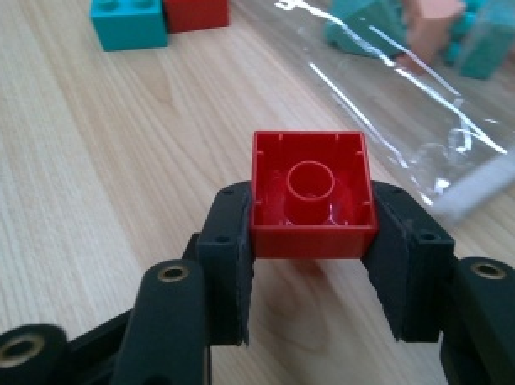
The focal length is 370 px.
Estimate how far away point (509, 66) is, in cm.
19.0
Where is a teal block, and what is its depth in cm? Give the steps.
Location: (127, 14)
Edges: (91, 18), (162, 13)
Span in pixels = √((162 - 91)² + (18 - 13)²) = 71 px
Physical span ≈ 3.2 cm
Distance from the camera = focal length × physical span / span in pixels = 370 × 3.2 / 71 = 16.7 cm
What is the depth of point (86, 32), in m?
0.187
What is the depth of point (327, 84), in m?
0.175
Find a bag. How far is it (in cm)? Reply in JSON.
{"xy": [460, 110], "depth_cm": 17.1}
